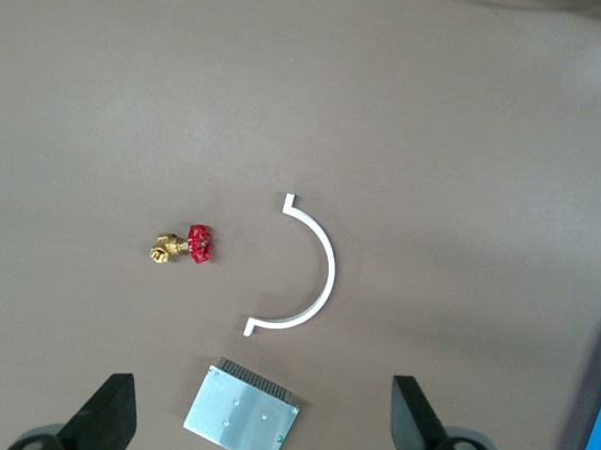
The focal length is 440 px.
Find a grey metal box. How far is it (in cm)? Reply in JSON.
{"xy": [243, 412], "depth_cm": 57.6}
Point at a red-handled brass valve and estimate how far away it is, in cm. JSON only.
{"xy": [198, 243], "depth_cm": 55.3}
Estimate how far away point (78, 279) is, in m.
0.620
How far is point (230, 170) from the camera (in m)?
0.586
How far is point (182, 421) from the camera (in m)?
0.625
